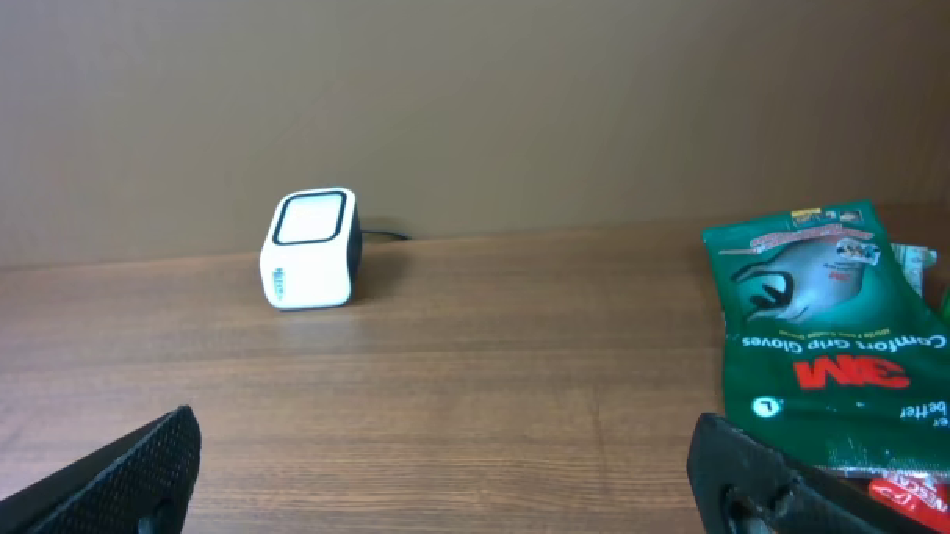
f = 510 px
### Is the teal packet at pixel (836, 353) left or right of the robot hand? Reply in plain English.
Should be right.

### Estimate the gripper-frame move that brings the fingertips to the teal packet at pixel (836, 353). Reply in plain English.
The gripper should go 26.6 cm to the right, 13.5 cm down and 21.3 cm forward.

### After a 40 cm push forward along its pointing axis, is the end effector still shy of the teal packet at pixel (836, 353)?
No.

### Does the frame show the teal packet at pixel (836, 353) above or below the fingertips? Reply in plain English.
In the frame, the teal packet at pixel (836, 353) is above the fingertips.

